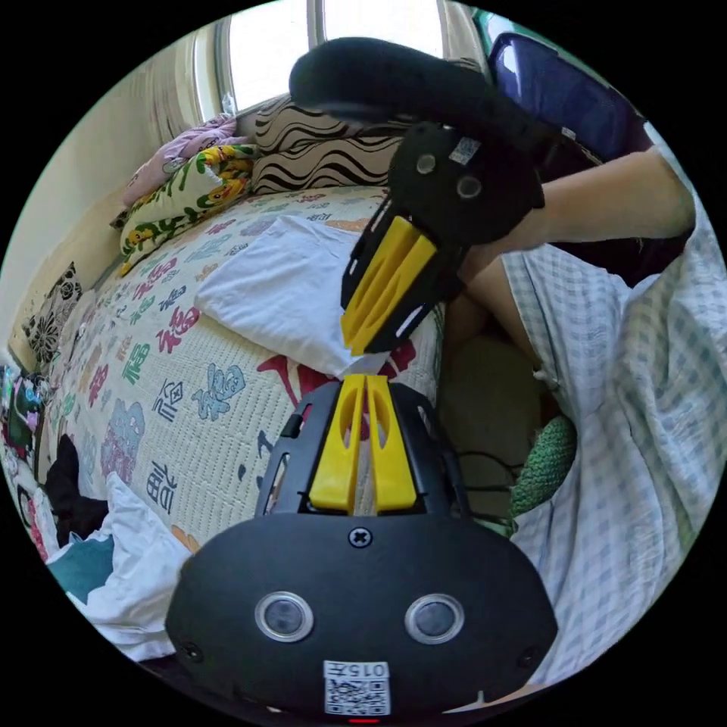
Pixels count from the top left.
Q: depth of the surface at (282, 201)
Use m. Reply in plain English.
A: The depth of the surface at (282, 201) is 0.567 meters.
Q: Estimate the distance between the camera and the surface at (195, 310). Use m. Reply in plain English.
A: The depth of the surface at (195, 310) is 0.293 meters.
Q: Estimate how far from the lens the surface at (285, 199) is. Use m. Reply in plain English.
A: The distance from the camera to the surface at (285, 199) is 0.584 meters.
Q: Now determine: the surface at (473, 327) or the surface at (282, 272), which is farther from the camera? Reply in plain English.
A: Between the surface at (282, 272) and the surface at (473, 327), the one that lies farther from the camera is the surface at (473, 327).
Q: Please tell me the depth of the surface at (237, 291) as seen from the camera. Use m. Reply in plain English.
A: The picture puts the surface at (237, 291) at a depth of 0.266 meters.
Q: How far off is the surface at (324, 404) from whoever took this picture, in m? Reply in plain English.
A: The camera sees the surface at (324, 404) at a depth of 0.097 meters.
